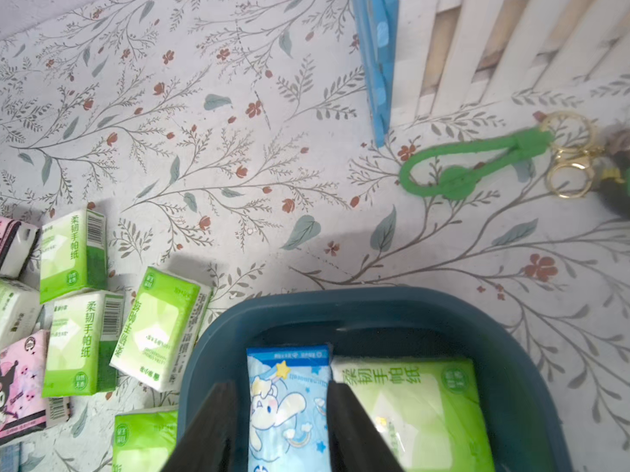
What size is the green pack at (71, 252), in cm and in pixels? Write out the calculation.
Physical span ≈ 7.1 cm
Edge pixels: (71, 213), (73, 293)
Span in the image = √((73 − 71)² + (293 − 213)²) = 80 px
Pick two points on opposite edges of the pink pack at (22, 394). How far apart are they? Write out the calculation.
Physical span ≈ 7.4 cm
Edge pixels: (8, 345), (34, 431)
Span in the image = √((34 − 8)² + (431 − 345)²) = 90 px
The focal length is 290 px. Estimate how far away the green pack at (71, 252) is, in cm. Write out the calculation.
Distance from the camera = focal length × physical span / span in the image = 290 × 7.1 / 80 = 25.7 cm
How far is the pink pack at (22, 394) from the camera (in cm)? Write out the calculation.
Distance from the camera = focal length × physical span / span in the image = 290 × 7.4 / 90 = 23.8 cm
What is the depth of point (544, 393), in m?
0.107
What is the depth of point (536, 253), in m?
0.175
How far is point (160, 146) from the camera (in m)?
0.297
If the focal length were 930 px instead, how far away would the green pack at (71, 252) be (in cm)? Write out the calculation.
Distance from the camera = focal length × physical span / span in the image = 930 × 7.1 / 80 = 82.5 cm
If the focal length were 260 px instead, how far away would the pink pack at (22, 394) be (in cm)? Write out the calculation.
Distance from the camera = focal length × physical span / span in the image = 260 × 7.4 / 90 = 21.4 cm
